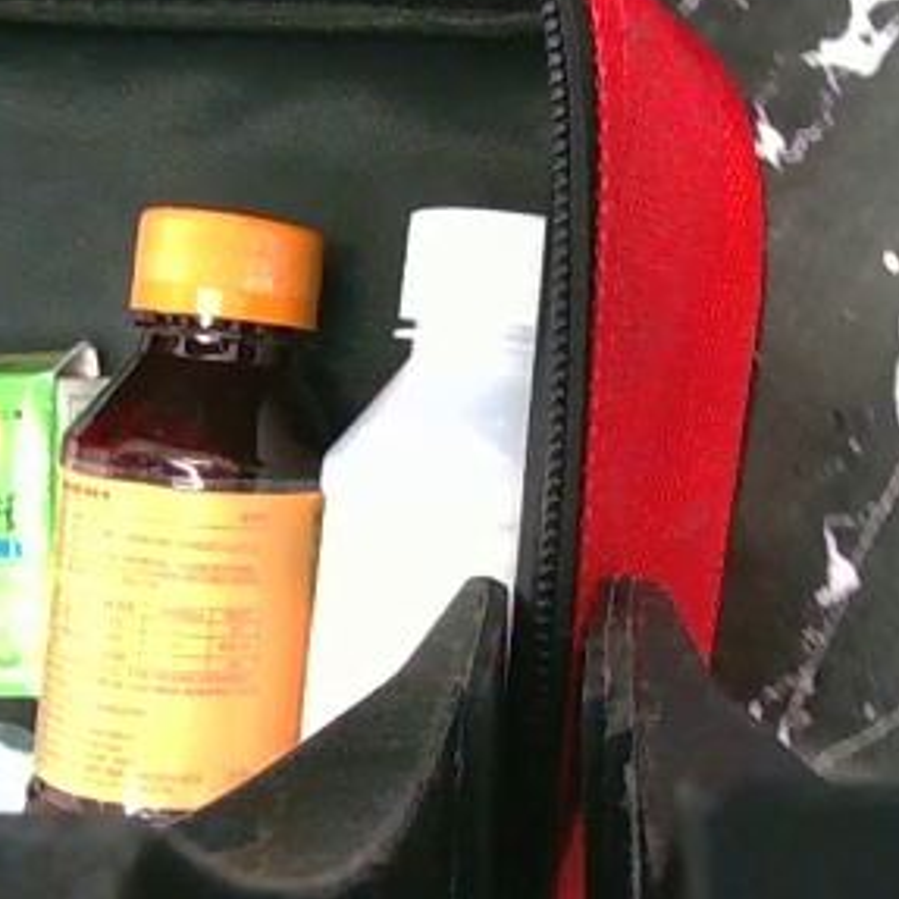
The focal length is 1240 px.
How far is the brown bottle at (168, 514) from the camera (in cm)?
18.3
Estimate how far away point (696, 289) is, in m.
0.161
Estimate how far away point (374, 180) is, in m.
0.214
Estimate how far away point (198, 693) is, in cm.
18.1
